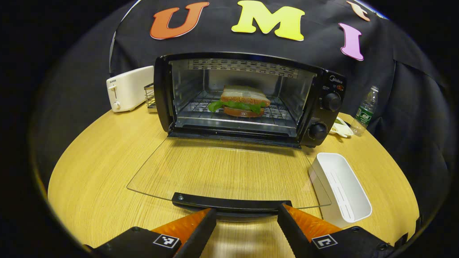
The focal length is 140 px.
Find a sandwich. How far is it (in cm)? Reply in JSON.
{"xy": [244, 101], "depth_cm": 26.6}
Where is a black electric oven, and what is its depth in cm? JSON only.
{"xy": [302, 87], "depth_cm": 23.7}
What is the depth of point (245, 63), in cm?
23.0
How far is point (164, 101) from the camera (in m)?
0.218
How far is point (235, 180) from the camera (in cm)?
21.8
